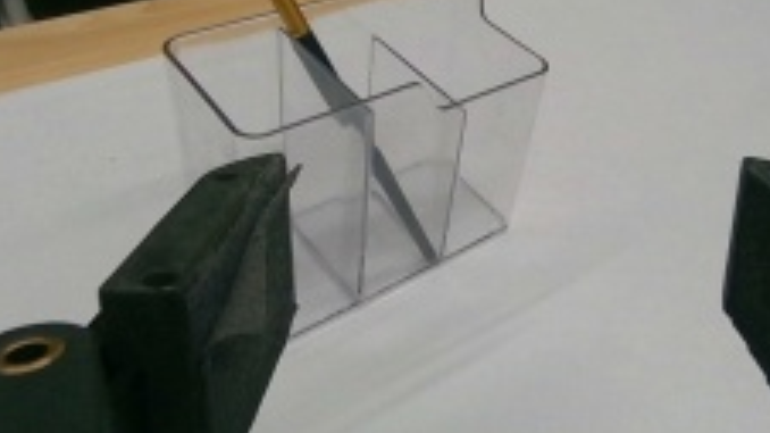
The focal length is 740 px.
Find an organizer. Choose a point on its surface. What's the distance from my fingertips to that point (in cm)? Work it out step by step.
Where the fingertips would meet: pixel (503, 223), depth ≈ 11.4 cm
Organizer: pixel (420, 114), depth ≈ 24.7 cm
Ahead = object depth - fingertip depth = 24.7 - 11.4 = 13.3 cm
Right of the fingertips ≈ -1.6 cm
Down from the fingertips ≈ -2.8 cm
Distance = √(ahead² + right² + down²) = √(13.3² + (-1.6)² + (-2.8)²) = 13.7 cm
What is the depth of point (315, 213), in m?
0.243
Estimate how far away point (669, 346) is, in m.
0.297
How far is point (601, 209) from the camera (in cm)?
35.7
